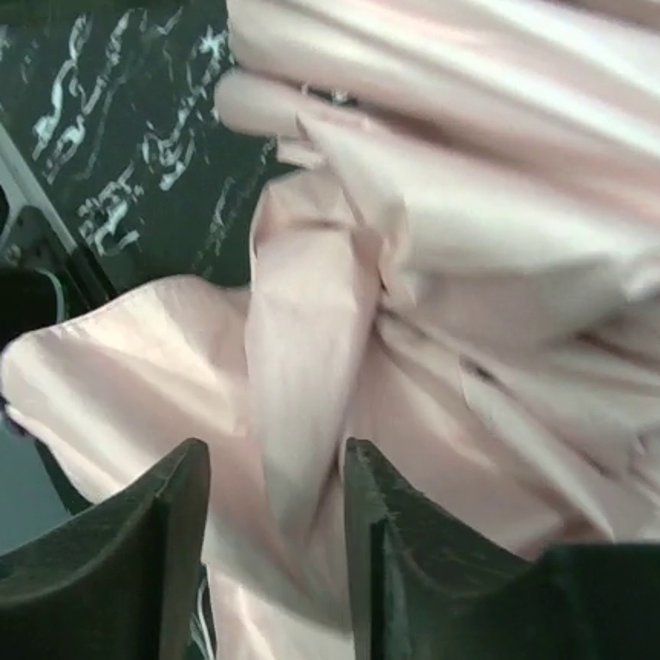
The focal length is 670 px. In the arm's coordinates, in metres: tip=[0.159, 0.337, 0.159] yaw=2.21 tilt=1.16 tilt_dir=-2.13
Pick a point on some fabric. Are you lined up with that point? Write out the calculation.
Fabric: pixel (565, 248)
Where the gripper would land if lowered straight down: (421, 457)
Offset right in the picture: about 0.064 m
Offset up in the picture: about 0.036 m
Picture right, in the arm's axes = (cos(yaw), sin(yaw)) = (cos(2.21), sin(2.21)) = (-0.597, 0.803)
Picture up, in the arm's axes = (-sin(yaw), cos(yaw)) = (-0.803, -0.597)
Move = offset right * picture right + offset up * picture up = 0.064 * (-0.597, 0.803) + 0.036 * (-0.803, -0.597) = (-0.067, 0.030) m
Target = tip + move = (0.159, 0.337) + (-0.067, 0.030) = (0.092, 0.367) m
Distance to move = sqrt((-0.067)^2 + 0.030^2) = 0.073 m
Lined up (within 0.02 m)? 0.073 >= 0.02, so no
